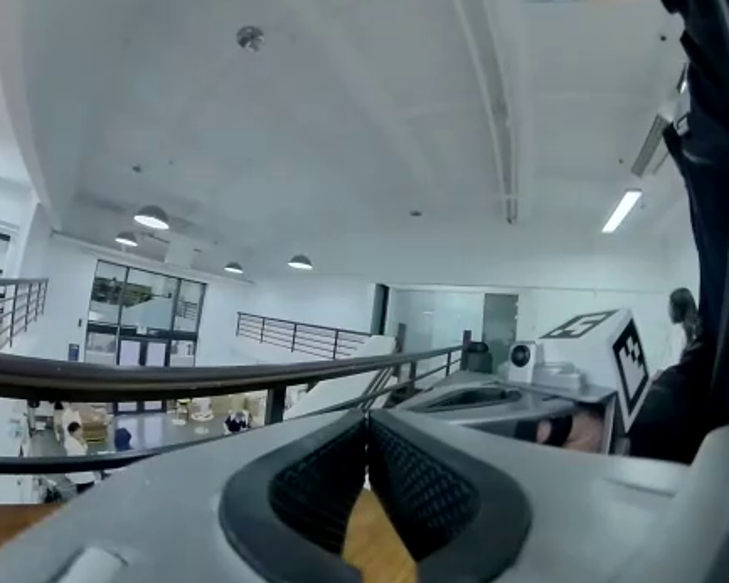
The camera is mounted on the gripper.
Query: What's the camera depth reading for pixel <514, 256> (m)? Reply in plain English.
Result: It's 4.5m away.
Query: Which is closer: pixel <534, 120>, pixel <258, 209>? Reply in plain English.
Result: Pixel <534, 120> sits closer.
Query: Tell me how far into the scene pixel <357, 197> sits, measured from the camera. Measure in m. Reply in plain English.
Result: Roughly 4.8m.
